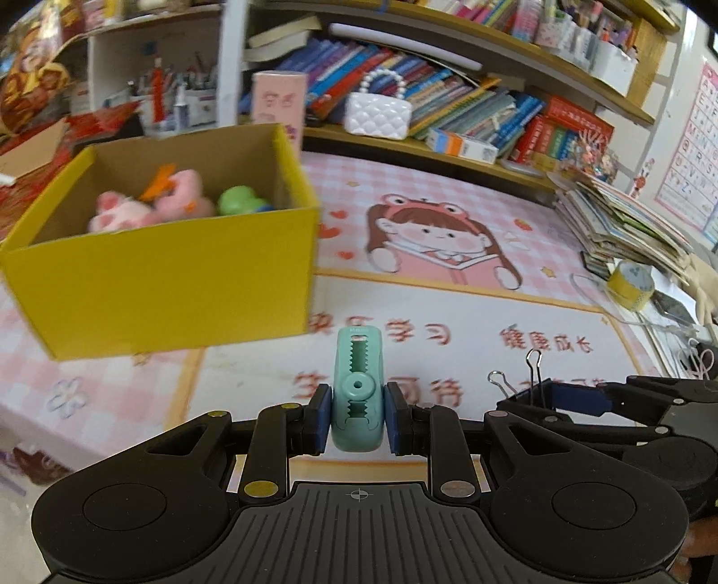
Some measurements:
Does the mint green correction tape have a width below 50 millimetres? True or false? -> true
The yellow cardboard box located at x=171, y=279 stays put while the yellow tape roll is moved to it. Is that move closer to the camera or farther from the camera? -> closer
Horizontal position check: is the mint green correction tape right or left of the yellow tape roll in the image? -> left
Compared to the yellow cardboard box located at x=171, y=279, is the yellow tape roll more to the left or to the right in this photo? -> right
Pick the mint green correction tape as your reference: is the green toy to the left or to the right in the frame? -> left
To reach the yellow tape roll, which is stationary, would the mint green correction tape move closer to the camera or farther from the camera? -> farther
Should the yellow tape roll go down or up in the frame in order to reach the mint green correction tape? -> down
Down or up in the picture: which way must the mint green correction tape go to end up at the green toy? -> up
